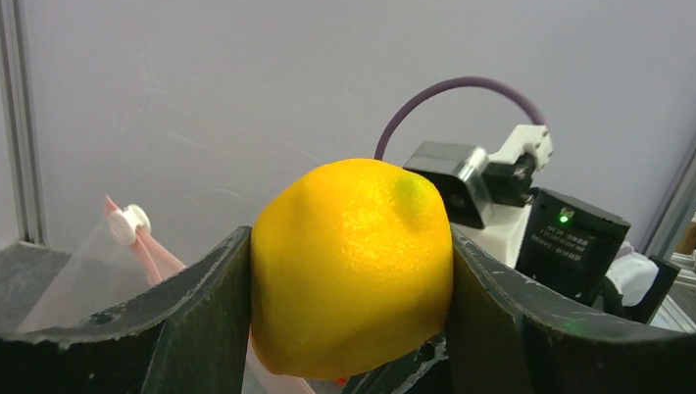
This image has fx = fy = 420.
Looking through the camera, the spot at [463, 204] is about 8.3 in away.
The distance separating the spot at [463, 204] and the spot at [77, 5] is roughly 26.9 in.
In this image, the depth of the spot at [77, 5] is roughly 24.5 in.
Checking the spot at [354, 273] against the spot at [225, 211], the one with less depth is the spot at [354, 273].
